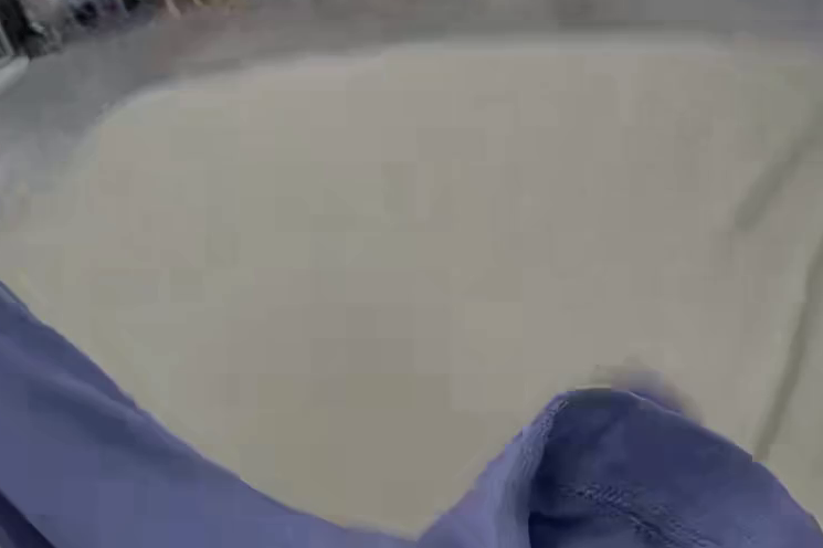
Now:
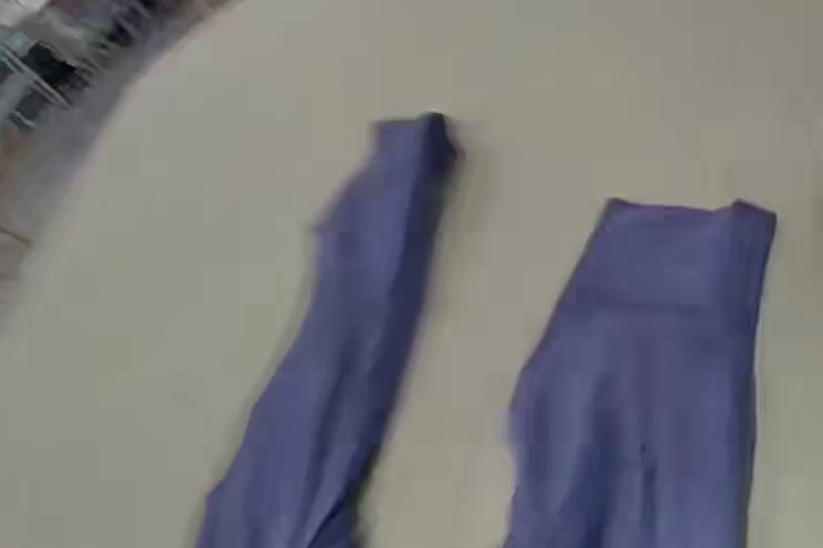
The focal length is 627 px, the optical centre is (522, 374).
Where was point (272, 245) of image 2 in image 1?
[270, 317]
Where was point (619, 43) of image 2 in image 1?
[521, 263]
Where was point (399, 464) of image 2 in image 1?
[348, 470]
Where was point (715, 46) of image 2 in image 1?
[573, 285]
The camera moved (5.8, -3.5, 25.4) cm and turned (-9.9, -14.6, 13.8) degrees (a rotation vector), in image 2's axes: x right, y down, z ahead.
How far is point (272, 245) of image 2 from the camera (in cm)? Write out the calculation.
Match in image 1: (270, 317)
Lens distortion: too large to triangulate
Depth ≈ 43.7 cm
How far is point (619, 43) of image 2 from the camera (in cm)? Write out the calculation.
Match in image 1: (521, 263)
Lens distortion: too large to triangulate
Depth ≈ 35.4 cm
